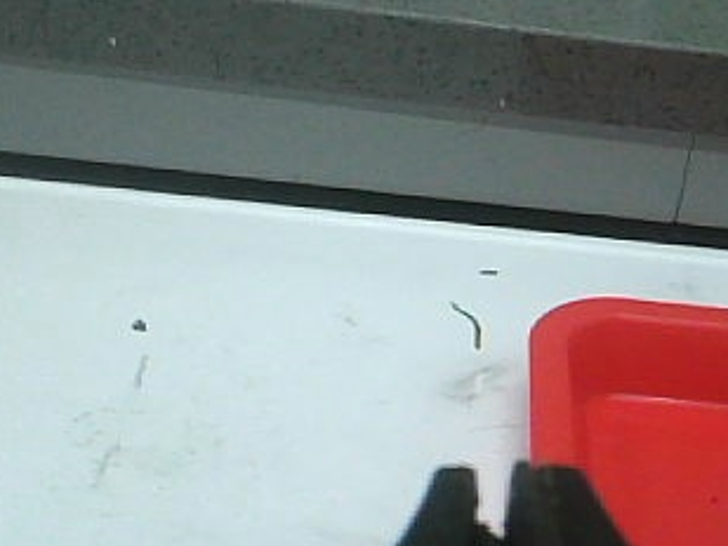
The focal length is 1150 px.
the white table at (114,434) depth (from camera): 39.3 centimeters
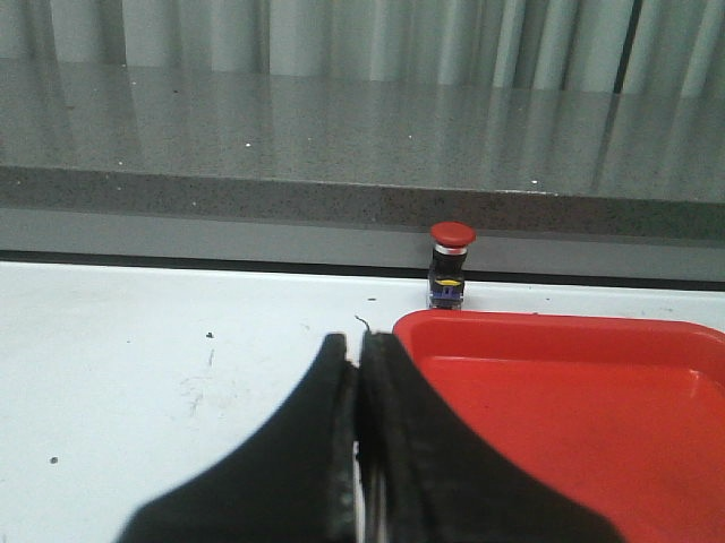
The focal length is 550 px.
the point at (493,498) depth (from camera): 6.5 centimeters
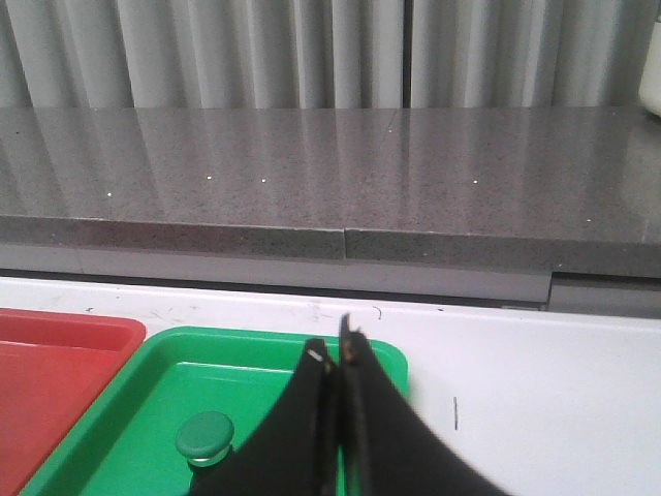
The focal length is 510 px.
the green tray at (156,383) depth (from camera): 49.3 centimeters
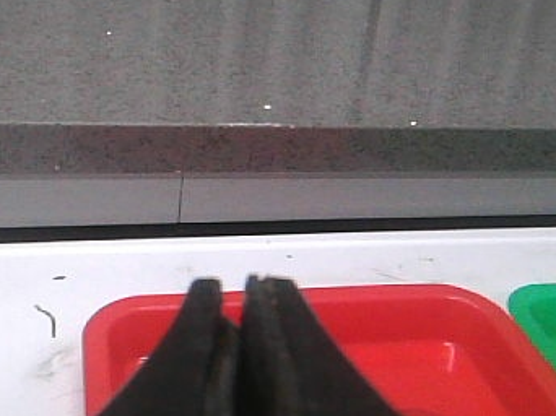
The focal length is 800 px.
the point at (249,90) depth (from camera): 62.7 centimeters
